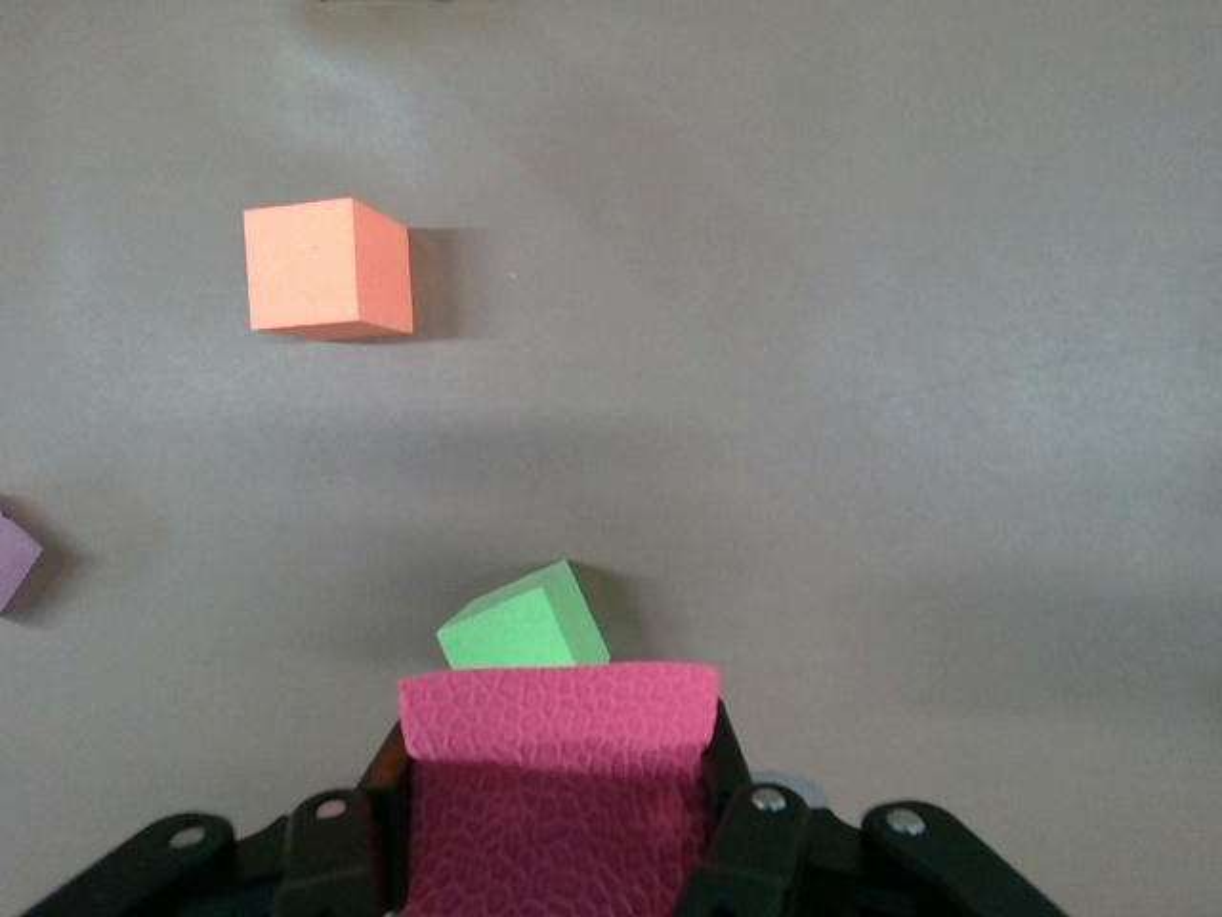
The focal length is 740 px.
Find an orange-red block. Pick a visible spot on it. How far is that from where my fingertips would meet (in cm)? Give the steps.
Where the fingertips would meet: pixel (566, 730), depth ≈ 16.4 cm
Orange-red block: pixel (329, 266), depth ≈ 36.1 cm
Ahead = object depth − fingertip depth = 36.1 − 16.4 = 19.7 cm
Right of the fingertips ≈ -12.9 cm
Down from the fingertips ≈ -15.5 cm
Total distance = √(ahead² + right² + down²) = √(19.7² + (-12.9)² + (-15.5)²) = 28.2 cm
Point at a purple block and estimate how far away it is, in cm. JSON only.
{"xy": [20, 549], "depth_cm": 46.4}
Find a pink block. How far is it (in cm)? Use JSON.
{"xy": [558, 797], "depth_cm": 12.8}
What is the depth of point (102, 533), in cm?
46.4
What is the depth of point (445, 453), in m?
0.421
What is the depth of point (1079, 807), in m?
0.374
